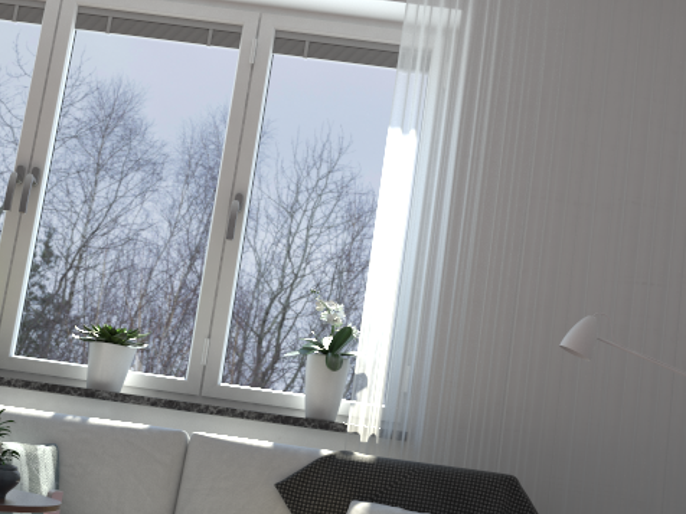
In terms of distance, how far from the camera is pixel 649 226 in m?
4.32

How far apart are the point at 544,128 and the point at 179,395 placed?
5.26 feet

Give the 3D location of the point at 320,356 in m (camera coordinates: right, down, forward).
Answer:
(-0.08, 0.34, 4.43)

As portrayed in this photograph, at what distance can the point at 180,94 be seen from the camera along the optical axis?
4.81 meters

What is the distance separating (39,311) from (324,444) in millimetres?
1190

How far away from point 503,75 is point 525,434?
48.5 inches

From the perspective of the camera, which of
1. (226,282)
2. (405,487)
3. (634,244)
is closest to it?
(405,487)

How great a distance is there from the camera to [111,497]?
12.9 feet

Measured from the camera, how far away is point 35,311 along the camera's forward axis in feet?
15.5

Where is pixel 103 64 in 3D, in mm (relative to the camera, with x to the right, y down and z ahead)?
(-910, -734, 4845)

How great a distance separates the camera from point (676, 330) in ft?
14.0

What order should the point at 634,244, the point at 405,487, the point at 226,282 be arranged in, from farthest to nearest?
the point at 226,282
the point at 634,244
the point at 405,487

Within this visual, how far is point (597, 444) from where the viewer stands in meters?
4.23

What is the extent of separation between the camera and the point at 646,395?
4245mm

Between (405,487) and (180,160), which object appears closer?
(405,487)

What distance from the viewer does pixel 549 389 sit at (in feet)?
14.0

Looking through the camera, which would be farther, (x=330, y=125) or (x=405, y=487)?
(x=330, y=125)

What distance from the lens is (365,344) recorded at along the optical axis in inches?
171

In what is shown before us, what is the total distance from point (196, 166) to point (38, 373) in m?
0.94

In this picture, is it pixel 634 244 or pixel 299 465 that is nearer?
pixel 299 465

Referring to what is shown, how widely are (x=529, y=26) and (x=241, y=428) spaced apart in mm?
1716

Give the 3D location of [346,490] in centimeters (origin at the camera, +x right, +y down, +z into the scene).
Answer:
(1, 71, 394)

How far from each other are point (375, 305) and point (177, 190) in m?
0.93
